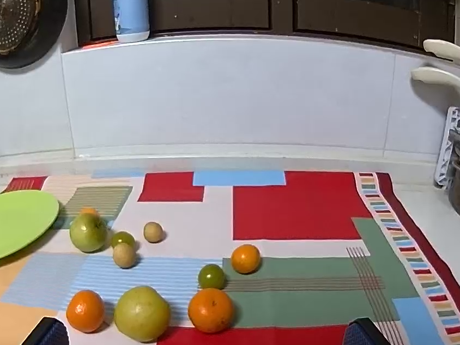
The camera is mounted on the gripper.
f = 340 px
### Reading the image from right to left, which do you come to first, the orange seen at (211, 310) or the big yellow-green fruit seen at (141, 315)?
the orange

### To put a marker next to the orange seen at (211, 310) on the side nearest the big yellow-green fruit seen at (141, 315), should it go on the left or right of the orange seen at (211, 310) in the photo?
left

